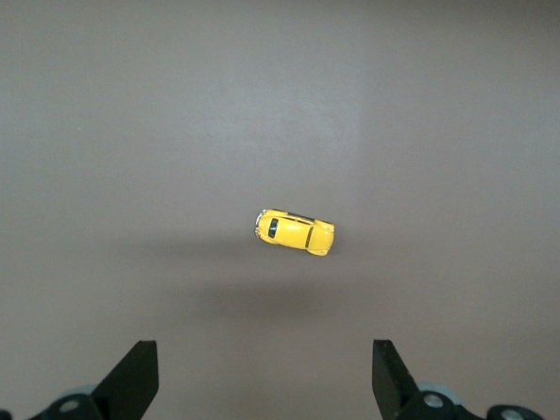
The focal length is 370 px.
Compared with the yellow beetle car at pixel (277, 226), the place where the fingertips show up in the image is lower.
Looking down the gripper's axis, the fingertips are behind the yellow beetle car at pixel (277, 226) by 0.323m.
